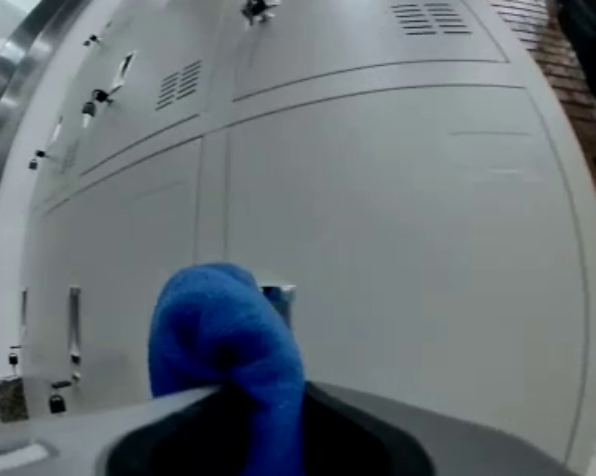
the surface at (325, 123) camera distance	18.1 cm
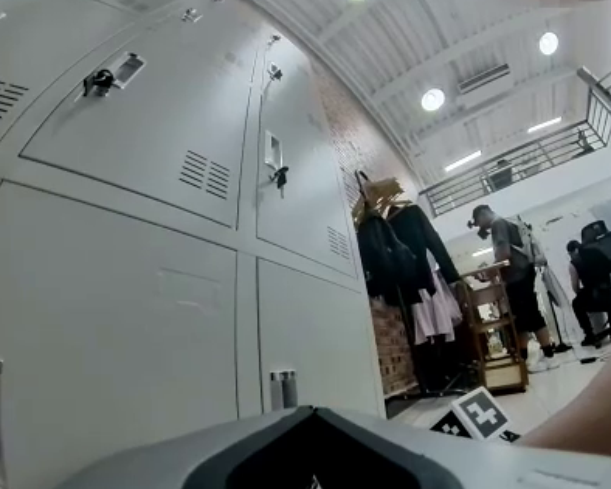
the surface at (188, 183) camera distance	27.9 cm
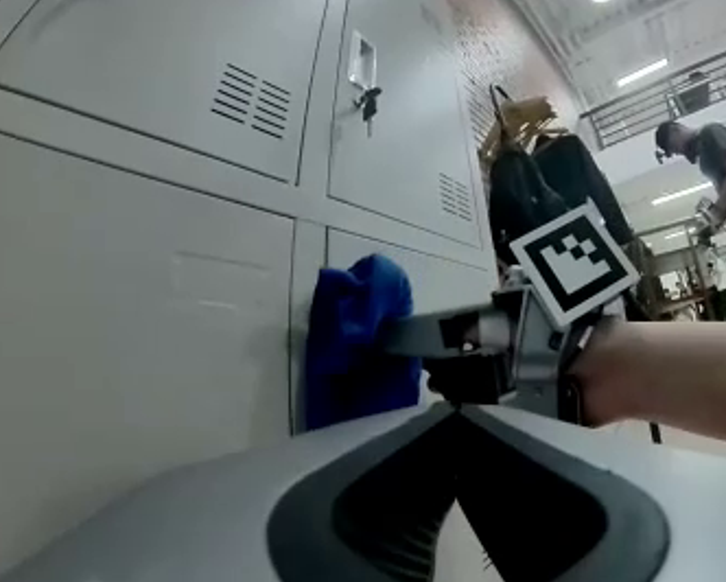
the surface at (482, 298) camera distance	42.4 cm
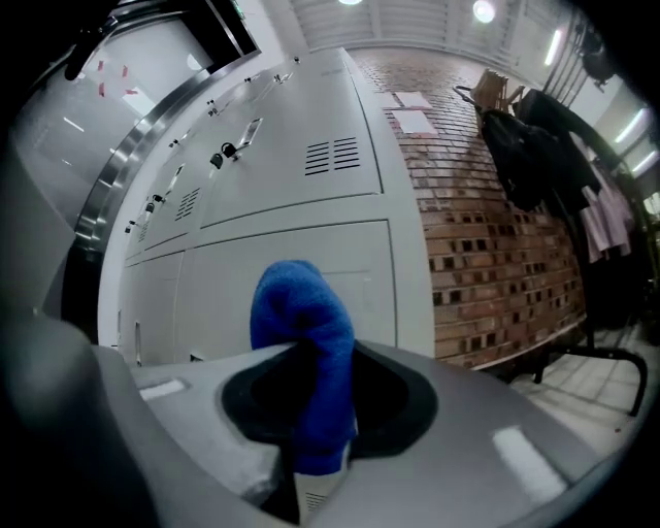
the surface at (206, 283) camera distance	16.6 cm
